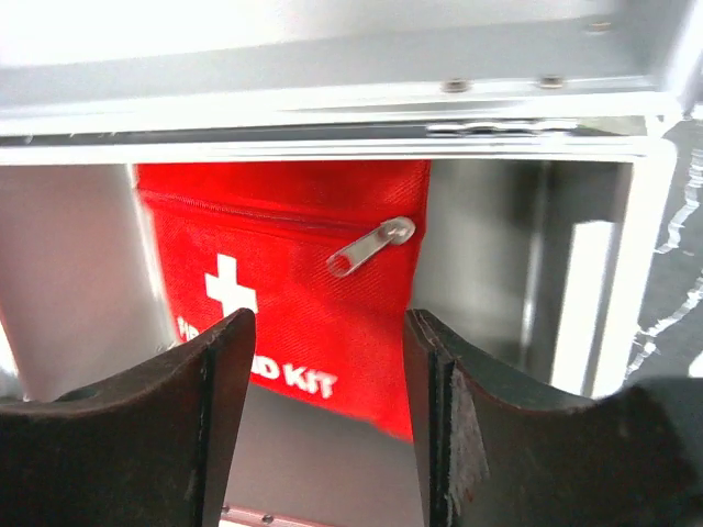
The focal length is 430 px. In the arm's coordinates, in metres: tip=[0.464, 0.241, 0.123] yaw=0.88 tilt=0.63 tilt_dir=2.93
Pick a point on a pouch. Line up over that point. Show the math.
Pouch: at (297, 286)
Where the gripper would land: (353, 286)
Gap right in the image: about -0.027 m
Gap up in the image: about -0.004 m
Image right, in the arm's axes = (cos(yaw), sin(yaw)) = (cos(0.88), sin(0.88)) = (0.637, 0.771)
Image up, in the arm's axes = (-sin(yaw), cos(yaw)) = (-0.771, 0.637)
Move = gap right * image right + gap up * image up = -0.027 * (0.637, 0.771) + (-0.004) * (-0.771, 0.637) = (-0.014, -0.023) m
Target = tip + move = (0.464, 0.241) + (-0.014, -0.023) = (0.450, 0.218) m
Distance to move = sqrt((-0.014)^2 + (-0.023)^2) = 0.027 m
Lined up already (within 0.02 m)? 0.027 >= 0.02, so no
